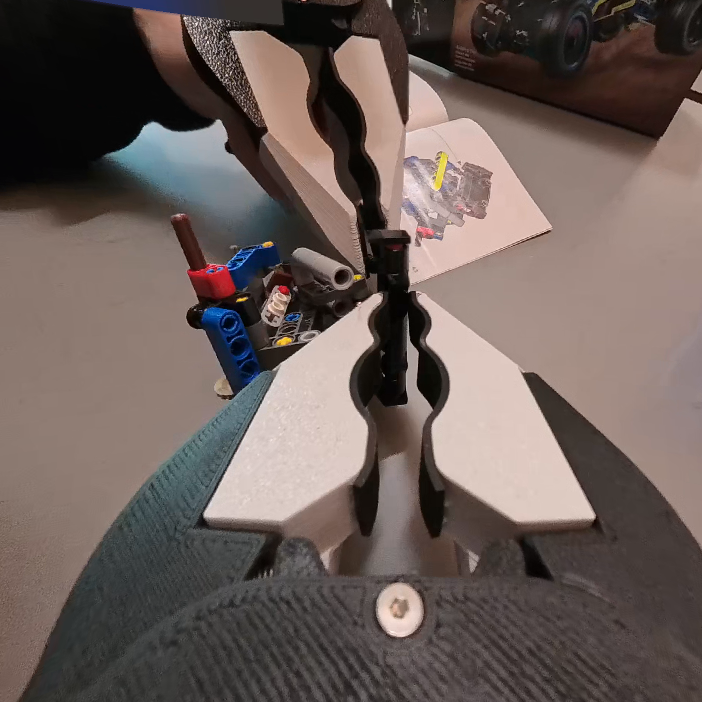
Give me the direct distance from the spot at x=545, y=173 to the spot at x=361, y=145. Use inches. Leave out the unit. Answer: 7.0
I'm wondering how far the spot at x=252, y=350 is from the spot at x=92, y=391. Use inches. Leave out the unit. Answer: 4.1
Give me the range from the camera to the spot at x=361, y=145. Use inches. Leave out the unit. Answer: 6.3
